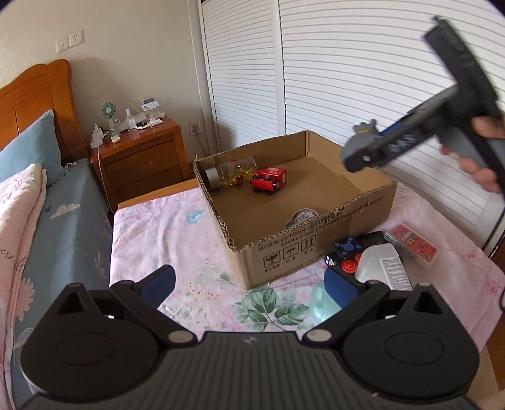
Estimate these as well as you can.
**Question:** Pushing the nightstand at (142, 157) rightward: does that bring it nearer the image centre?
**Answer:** yes

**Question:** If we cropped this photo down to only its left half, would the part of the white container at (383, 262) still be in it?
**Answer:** no

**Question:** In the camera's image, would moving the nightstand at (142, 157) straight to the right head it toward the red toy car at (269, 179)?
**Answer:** yes

